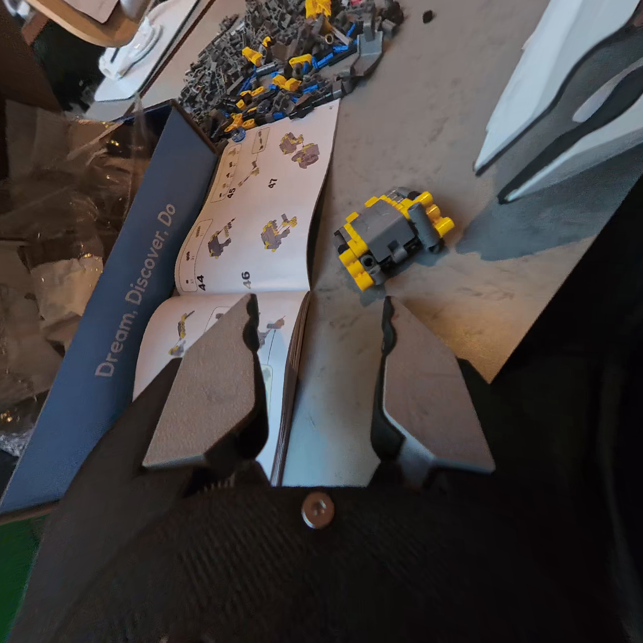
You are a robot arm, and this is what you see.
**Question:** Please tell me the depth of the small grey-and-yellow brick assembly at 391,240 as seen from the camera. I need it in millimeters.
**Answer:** Approx. 150 mm

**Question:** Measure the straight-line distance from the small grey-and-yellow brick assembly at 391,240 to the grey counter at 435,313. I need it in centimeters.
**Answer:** Approx. 4.7 cm

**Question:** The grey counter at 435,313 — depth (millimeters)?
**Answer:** Approx. 150 mm

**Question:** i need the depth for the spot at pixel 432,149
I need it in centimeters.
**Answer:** Approx. 18.2 cm

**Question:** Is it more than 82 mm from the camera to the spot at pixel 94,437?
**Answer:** Yes

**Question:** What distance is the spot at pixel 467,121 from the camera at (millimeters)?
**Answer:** Approx. 177 mm

